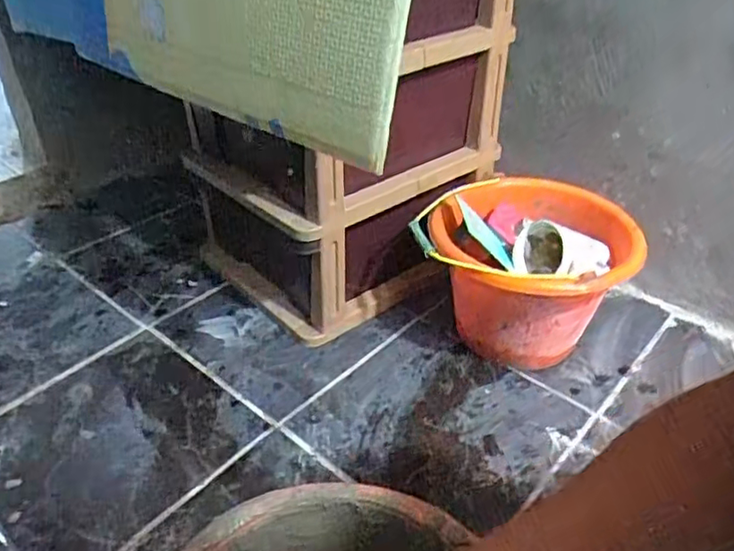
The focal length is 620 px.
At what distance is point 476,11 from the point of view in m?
0.888

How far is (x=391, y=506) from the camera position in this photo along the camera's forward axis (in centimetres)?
51.4

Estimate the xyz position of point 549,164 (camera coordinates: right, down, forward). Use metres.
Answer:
(0.294, -0.179, 0.995)

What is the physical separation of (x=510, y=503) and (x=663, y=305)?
1.598 feet

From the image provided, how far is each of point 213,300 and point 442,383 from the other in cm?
40.0

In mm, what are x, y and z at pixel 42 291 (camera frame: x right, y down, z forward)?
(-540, 26, 1029)

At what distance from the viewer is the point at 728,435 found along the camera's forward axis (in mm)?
409

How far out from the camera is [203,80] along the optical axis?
632 mm

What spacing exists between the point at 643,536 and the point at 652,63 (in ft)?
2.377

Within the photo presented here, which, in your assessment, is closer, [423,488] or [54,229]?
[423,488]

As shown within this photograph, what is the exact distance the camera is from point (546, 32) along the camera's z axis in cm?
97.4

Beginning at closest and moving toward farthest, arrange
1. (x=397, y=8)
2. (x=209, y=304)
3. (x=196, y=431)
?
(x=397, y=8) < (x=196, y=431) < (x=209, y=304)

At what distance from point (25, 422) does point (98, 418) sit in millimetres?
96

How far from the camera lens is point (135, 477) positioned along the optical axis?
29.13 inches

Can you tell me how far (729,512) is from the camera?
39.4 cm

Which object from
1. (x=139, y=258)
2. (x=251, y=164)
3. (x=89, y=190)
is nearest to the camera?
(x=251, y=164)

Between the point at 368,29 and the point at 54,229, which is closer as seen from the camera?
the point at 368,29

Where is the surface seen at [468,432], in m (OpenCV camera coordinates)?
(0.131, 0.203, 0.798)

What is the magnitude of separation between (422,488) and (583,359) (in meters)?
0.345

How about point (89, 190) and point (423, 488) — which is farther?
point (89, 190)

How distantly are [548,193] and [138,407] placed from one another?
0.671 m

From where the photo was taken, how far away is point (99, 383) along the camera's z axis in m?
0.862

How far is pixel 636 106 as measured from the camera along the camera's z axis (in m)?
0.915
